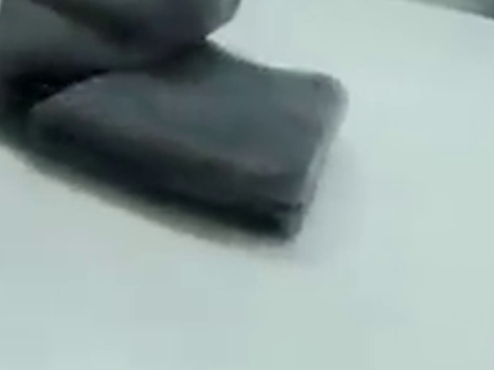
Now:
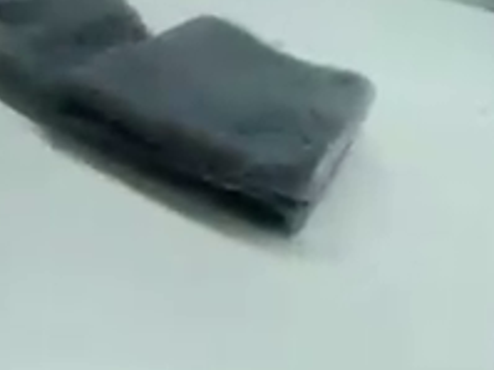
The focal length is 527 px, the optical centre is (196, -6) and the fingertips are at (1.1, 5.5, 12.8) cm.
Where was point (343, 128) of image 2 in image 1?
[322, 133]
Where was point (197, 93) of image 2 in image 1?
[179, 104]
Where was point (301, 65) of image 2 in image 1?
[276, 71]
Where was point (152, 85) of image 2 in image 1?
[135, 100]
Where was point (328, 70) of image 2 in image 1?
[301, 75]
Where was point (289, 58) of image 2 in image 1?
[264, 65]
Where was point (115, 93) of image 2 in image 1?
[99, 111]
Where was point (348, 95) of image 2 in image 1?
[323, 99]
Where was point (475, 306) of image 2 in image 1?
[465, 306]
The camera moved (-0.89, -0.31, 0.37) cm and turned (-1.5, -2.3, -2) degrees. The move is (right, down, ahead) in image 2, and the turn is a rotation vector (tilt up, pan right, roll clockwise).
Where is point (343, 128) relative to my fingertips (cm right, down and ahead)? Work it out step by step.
Match in image 1: (322, 133)
Lens distortion: too large to triangulate
Depth by eye ≈ 28.4 cm
Right of the camera ≈ 8.3 cm
Down from the camera ≈ 7.6 cm
Offset = (right, down, depth) − fingertips = (8.3, 7.6, 28.4) − (1.1, 5.5, 12.8) = (7.2, 2.1, 15.6) cm
Between the fingers? no
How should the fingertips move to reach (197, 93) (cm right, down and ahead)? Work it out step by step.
Match in image 1: (179, 104)
Lens distortion: small
Without the rotation = (179, 104) rotated by (1.5, 2.3, 2) degrees = (197, 89)
Shift in y = 89 − 93 = -4 px, too small to triangulate
Depth by eye ≈ 31.6 cm
Right of the camera = (x − centre x) × depth ÷ focal length = (197 − 196) × 31.6 ÷ 527 = 0.1 cm
Down from the camera = (y − centre y) × depth ÷ focal length = (93 − (-6)) × 31.6 ÷ 527 = 5.9 cm
Offset = (right, down, depth) − fingertips = (0.1, 5.9, 31.6) − (1.1, 5.5, 12.8) = (-1.0, 0.4, 18.8) cm
Between the fingers? no
